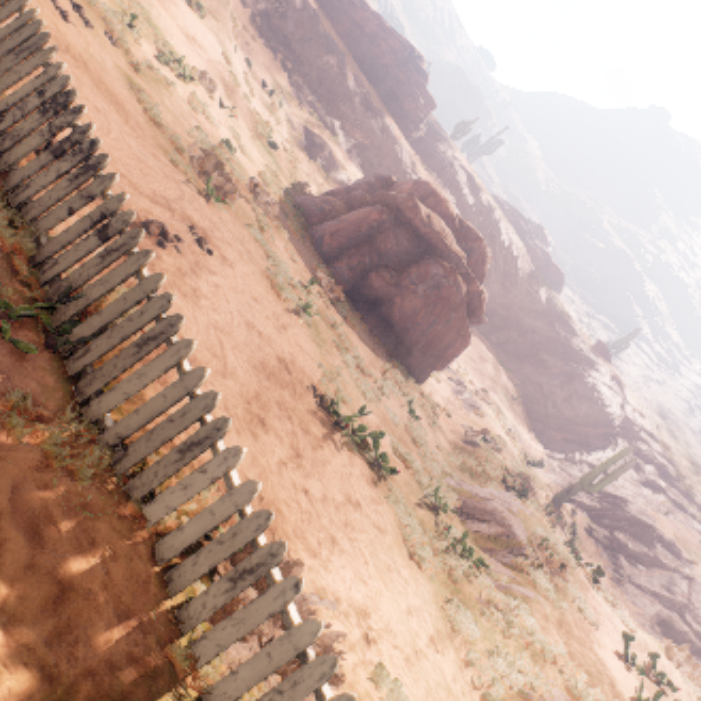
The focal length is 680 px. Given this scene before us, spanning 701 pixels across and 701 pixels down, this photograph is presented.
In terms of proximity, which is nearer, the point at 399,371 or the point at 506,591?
the point at 506,591

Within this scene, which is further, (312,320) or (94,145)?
(312,320)

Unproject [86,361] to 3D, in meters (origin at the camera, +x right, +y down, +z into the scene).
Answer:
(-2.05, 0.04, 5.88)

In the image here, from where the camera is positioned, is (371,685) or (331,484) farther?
(331,484)

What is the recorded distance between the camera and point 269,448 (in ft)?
26.3

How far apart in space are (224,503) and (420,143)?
181 feet

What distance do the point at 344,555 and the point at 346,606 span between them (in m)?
0.82

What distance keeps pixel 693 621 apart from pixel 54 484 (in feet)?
115

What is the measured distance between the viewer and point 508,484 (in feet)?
74.1

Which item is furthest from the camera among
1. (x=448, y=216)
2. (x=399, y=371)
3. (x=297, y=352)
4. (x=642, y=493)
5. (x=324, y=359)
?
(x=642, y=493)

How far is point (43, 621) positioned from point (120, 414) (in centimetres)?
209

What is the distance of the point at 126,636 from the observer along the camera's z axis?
14.7 ft

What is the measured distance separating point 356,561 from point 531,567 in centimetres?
643

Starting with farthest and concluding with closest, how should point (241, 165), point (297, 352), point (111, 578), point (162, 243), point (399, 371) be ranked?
point (399, 371), point (241, 165), point (297, 352), point (162, 243), point (111, 578)

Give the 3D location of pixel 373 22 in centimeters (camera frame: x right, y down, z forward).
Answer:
(188, -2426, 4825)

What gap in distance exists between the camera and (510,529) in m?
14.5

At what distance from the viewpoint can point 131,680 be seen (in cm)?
428

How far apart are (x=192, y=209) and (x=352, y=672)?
24.8 ft

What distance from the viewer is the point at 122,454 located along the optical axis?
5.44 metres

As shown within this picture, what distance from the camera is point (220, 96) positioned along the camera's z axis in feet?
75.6

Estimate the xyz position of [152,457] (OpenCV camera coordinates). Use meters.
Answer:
(-1.48, 0.79, 5.75)

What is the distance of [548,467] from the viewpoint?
43.0 meters

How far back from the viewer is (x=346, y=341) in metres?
17.5
